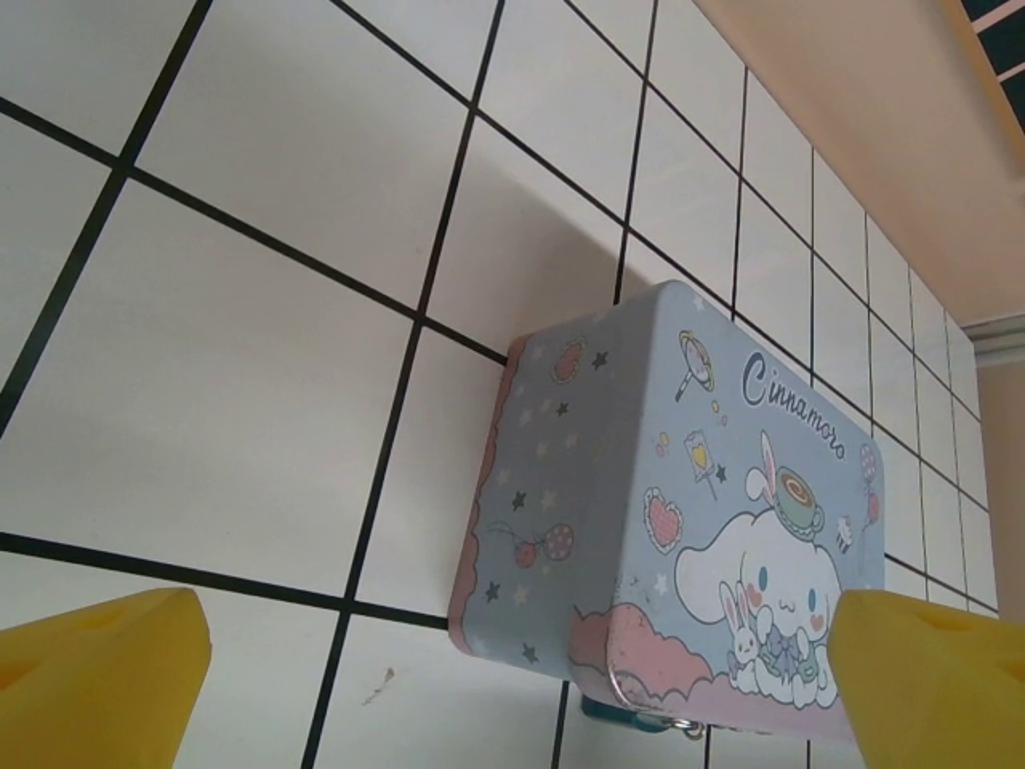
<question>I'm about to grab the tin. How wide is it?</question>
<answer>12.8 cm</answer>
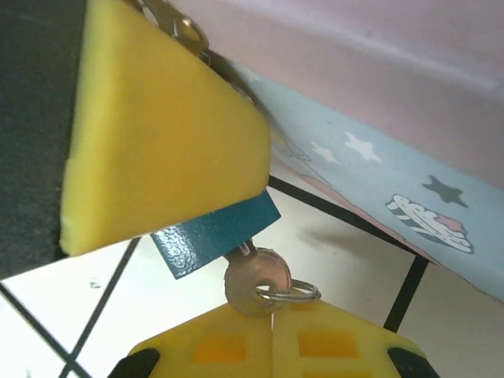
<question>I'm about to grab the key. How wide is it?</question>
<answer>1.5 cm</answer>
